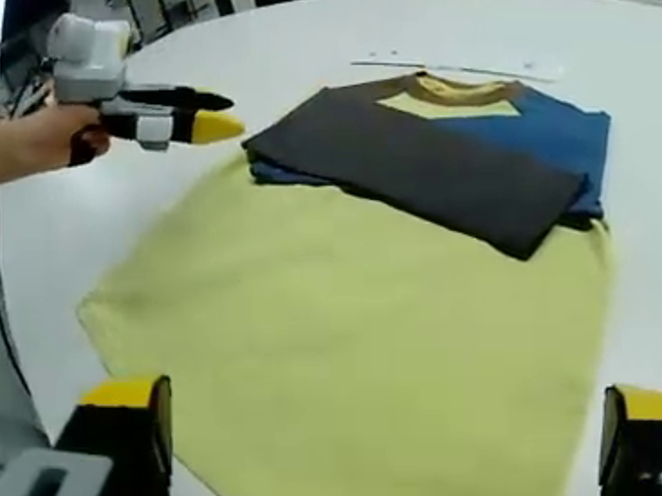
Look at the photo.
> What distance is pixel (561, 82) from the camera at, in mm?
339 mm.
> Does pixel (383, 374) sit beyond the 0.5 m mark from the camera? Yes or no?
no
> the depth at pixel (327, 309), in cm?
That's 22.3 cm.
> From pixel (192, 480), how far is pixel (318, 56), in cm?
About 59.5 cm.
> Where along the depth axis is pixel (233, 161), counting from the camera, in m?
About 0.375 m from the camera.
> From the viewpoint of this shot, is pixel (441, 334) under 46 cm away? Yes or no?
yes
